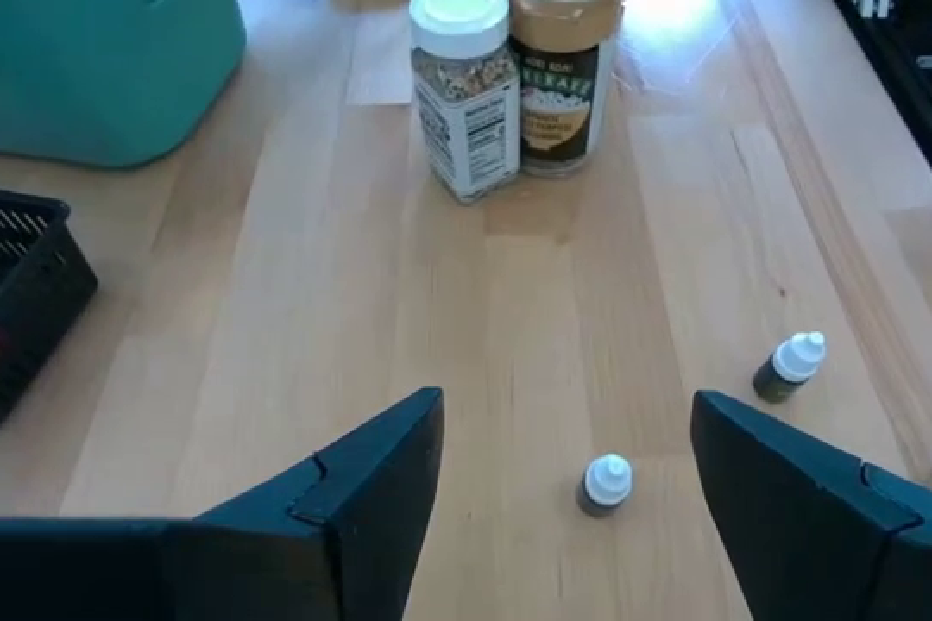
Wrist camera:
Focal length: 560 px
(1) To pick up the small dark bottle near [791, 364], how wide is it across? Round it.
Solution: The small dark bottle near [791, 364]: about 2 centimeters.
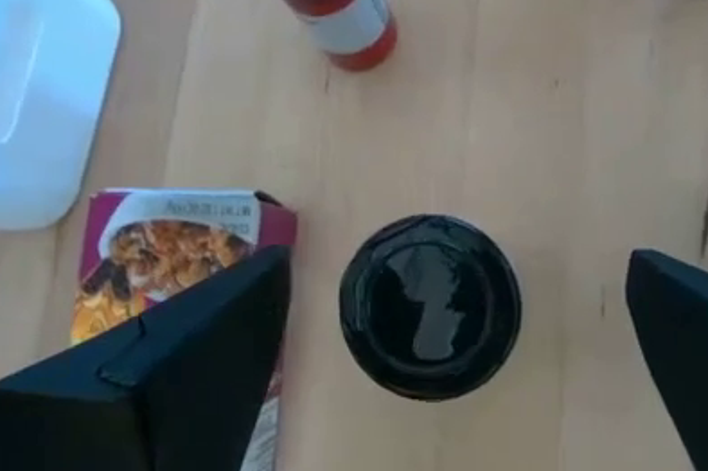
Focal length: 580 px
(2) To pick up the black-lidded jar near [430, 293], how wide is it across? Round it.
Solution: The black-lidded jar near [430, 293]: about 4 centimeters.
